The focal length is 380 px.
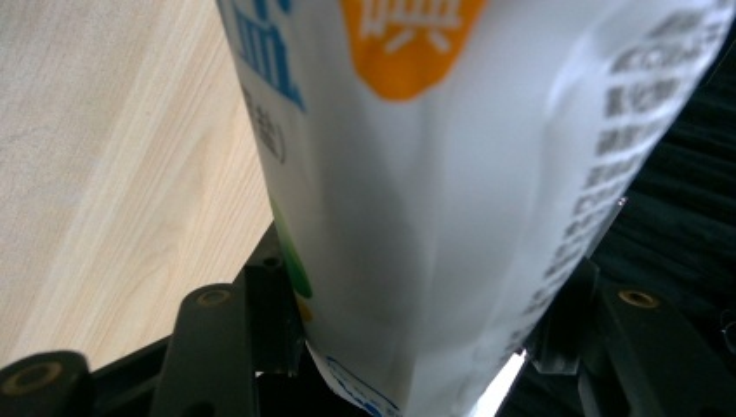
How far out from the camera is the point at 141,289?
0.748 ft

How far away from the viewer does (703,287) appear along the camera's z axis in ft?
5.25

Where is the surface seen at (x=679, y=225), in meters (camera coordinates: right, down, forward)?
(1.307, 0.071, 1.566)

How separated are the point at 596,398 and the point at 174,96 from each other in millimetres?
199

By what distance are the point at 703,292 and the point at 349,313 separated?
2137mm

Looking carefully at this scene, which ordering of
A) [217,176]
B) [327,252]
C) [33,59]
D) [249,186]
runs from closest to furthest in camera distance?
[327,252]
[33,59]
[217,176]
[249,186]

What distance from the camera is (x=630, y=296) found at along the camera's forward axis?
0.07m

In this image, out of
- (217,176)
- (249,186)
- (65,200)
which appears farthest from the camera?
(249,186)

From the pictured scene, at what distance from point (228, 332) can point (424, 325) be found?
3.3 cm

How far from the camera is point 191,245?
0.25m

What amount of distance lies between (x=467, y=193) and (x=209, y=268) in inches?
10.71

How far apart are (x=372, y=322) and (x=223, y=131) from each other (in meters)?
0.19

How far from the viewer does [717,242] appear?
1557 millimetres

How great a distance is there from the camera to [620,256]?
1.63 metres

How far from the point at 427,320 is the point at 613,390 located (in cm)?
3.5

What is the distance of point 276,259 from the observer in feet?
0.27

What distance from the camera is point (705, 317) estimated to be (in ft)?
5.33

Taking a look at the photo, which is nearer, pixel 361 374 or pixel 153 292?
pixel 361 374

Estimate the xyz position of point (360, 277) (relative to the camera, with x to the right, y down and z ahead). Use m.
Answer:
(-0.001, 0.011, 0.061)

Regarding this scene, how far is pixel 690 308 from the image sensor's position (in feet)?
5.33

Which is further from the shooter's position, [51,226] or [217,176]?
[217,176]

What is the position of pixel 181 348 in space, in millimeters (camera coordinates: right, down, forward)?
(-29, 22, 58)

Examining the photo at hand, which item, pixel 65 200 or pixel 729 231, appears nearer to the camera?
pixel 65 200
